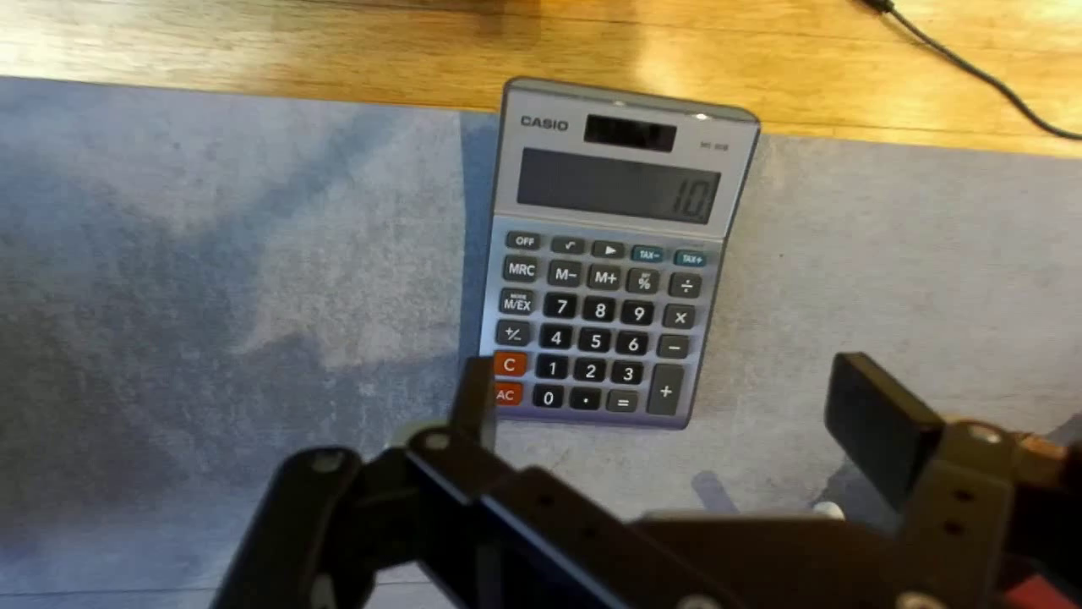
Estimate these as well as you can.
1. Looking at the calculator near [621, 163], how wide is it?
I'd estimate 10.0cm.
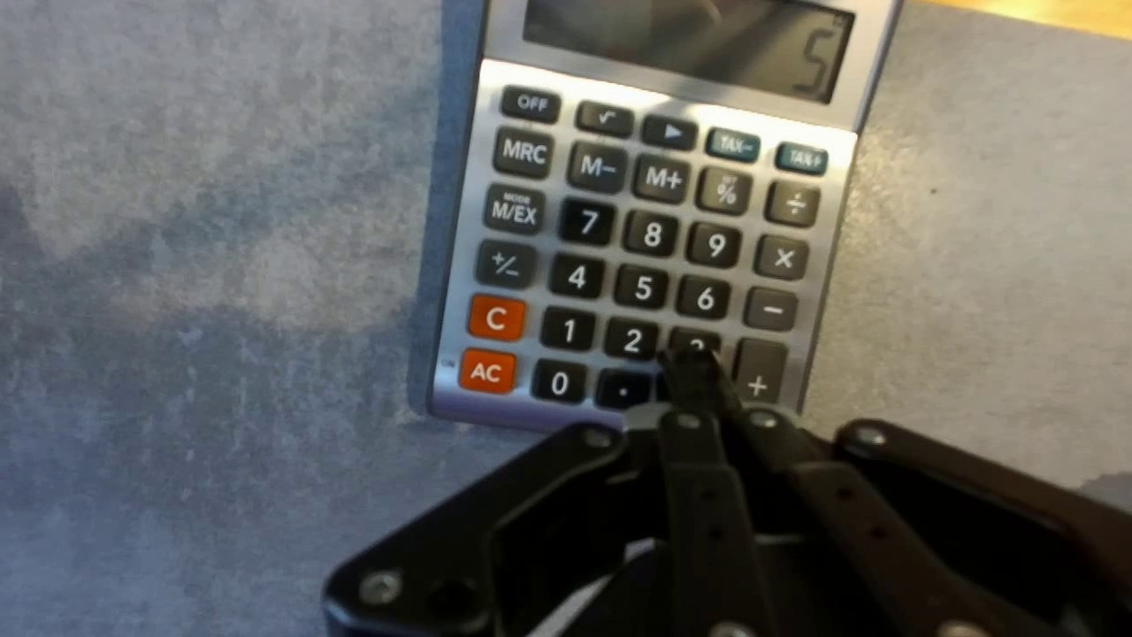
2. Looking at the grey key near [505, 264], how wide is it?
I'd estimate 1.5cm.
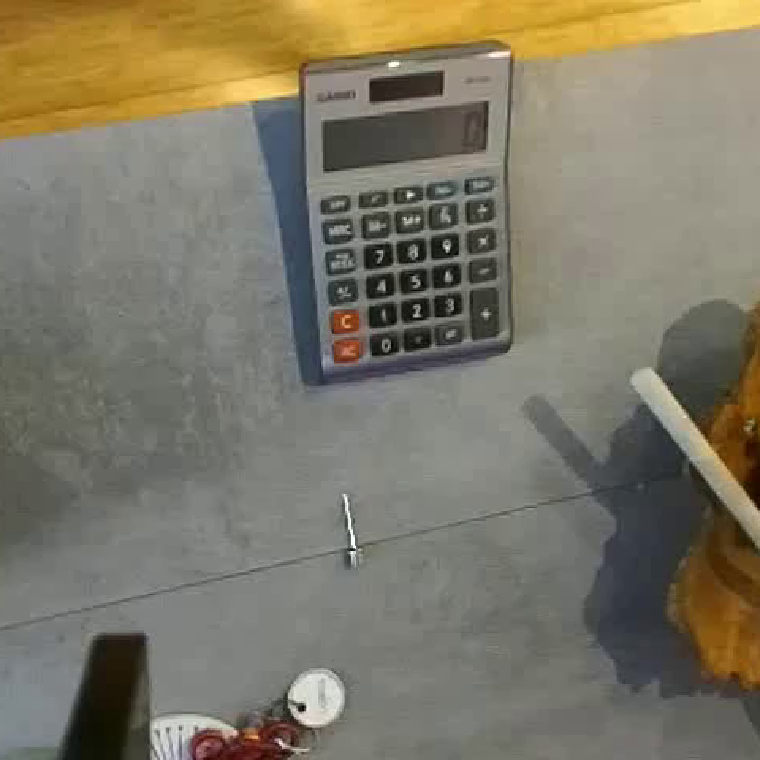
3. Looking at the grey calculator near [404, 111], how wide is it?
I'd estimate 9.8cm.
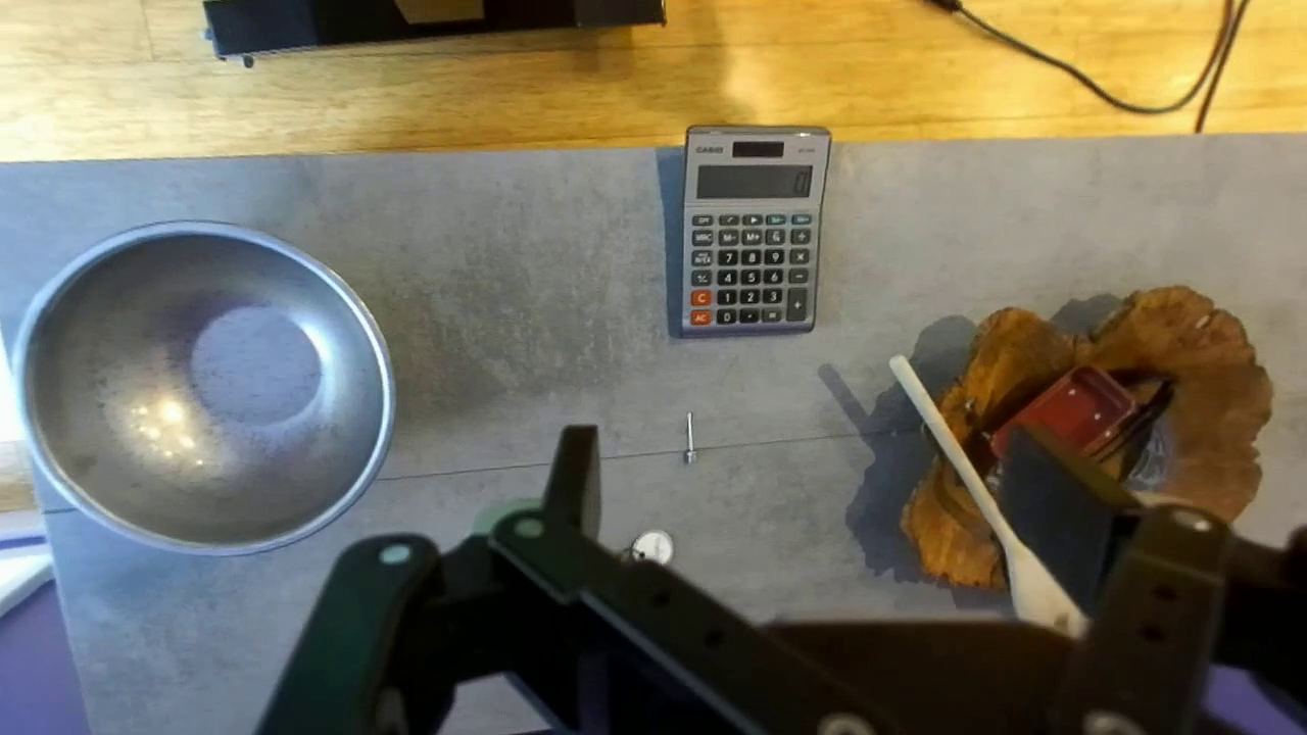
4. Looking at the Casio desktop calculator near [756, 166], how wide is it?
I'd estimate 9.8cm.
